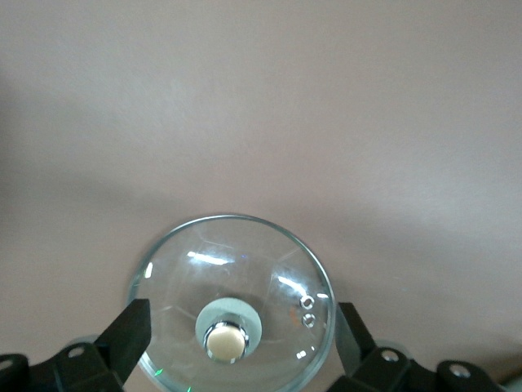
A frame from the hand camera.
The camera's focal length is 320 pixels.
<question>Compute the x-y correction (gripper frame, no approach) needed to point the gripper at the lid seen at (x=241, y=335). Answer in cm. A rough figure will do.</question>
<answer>Left by 1 cm and down by 8 cm</answer>
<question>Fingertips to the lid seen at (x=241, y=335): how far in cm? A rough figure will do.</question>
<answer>Approximately 16 cm</answer>
